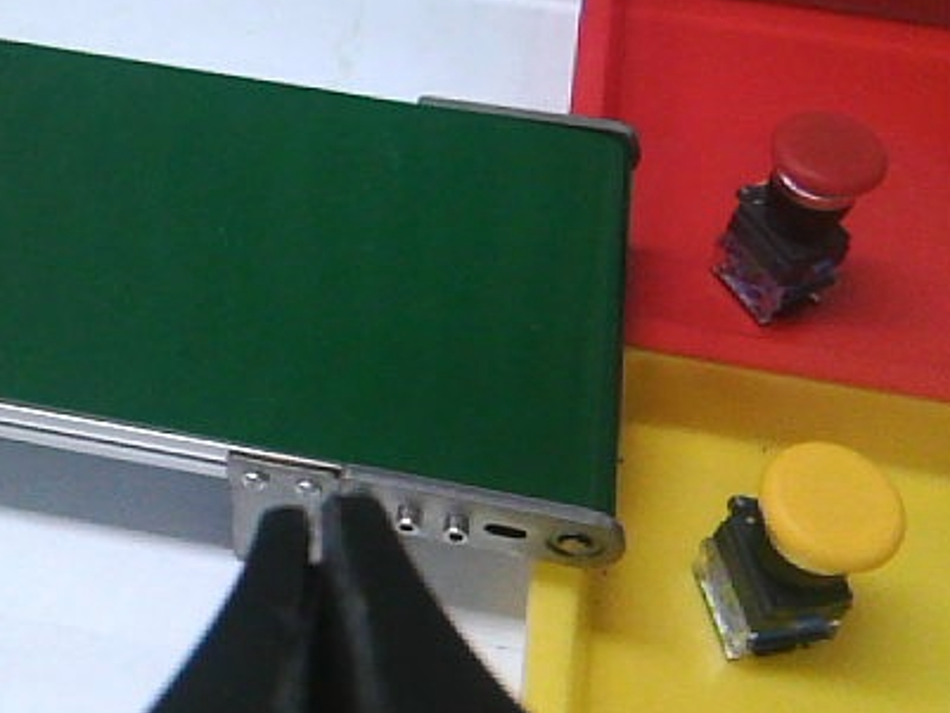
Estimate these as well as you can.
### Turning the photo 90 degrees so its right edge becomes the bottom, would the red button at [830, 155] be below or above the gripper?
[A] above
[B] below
B

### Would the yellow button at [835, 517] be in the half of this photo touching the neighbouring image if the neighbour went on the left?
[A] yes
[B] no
B

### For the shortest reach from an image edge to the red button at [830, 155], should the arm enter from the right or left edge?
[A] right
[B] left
A

